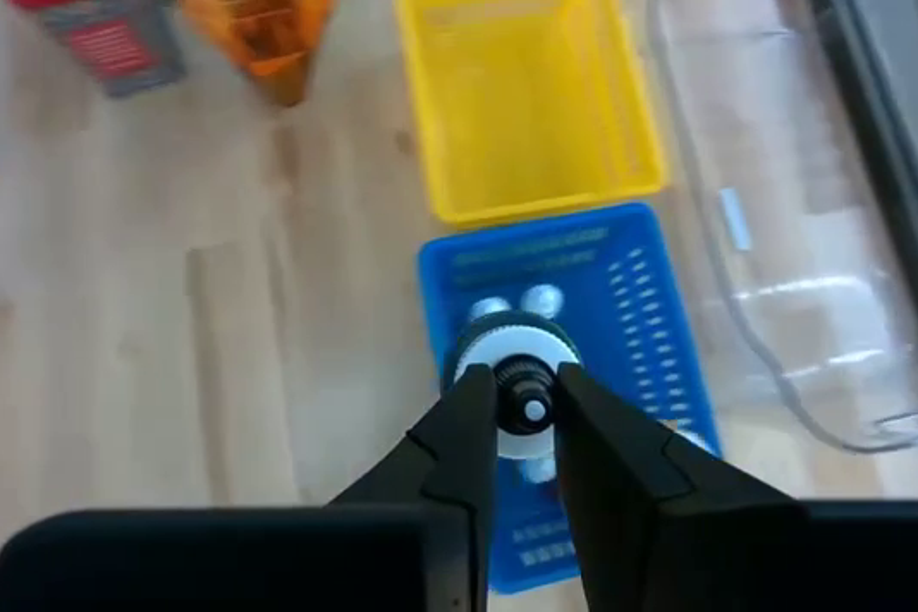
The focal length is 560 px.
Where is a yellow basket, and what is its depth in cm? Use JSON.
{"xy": [540, 140], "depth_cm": 32.8}
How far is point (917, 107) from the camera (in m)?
0.338
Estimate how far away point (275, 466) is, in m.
0.282
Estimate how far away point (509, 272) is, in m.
0.293
